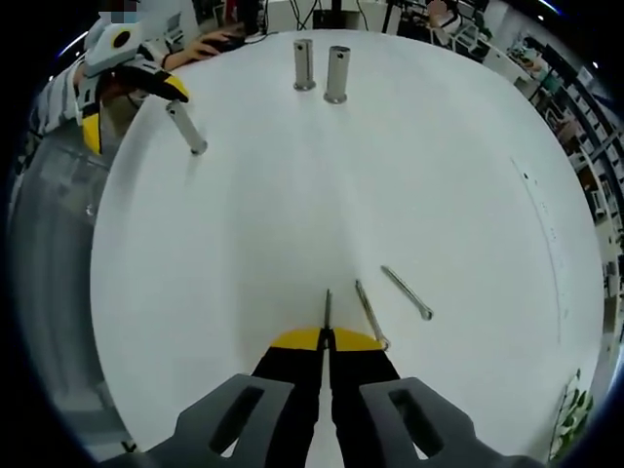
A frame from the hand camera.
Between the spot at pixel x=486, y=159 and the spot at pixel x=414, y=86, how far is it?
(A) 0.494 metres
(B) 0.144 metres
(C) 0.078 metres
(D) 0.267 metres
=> (B) 0.144 metres
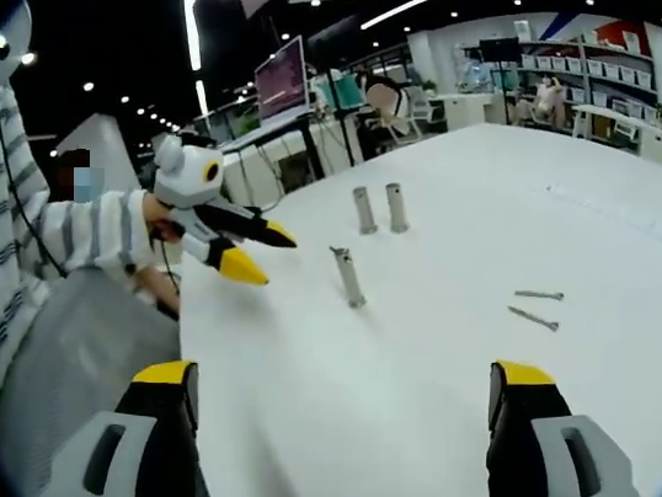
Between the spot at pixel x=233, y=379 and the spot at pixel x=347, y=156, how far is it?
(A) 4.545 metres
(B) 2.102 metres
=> (B) 2.102 metres
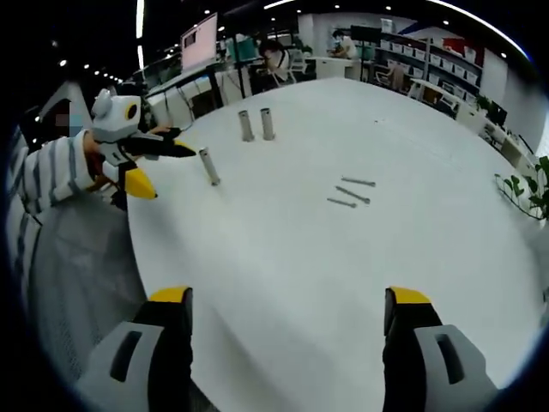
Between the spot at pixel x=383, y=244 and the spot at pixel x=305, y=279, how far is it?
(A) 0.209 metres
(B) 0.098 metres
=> (B) 0.098 metres
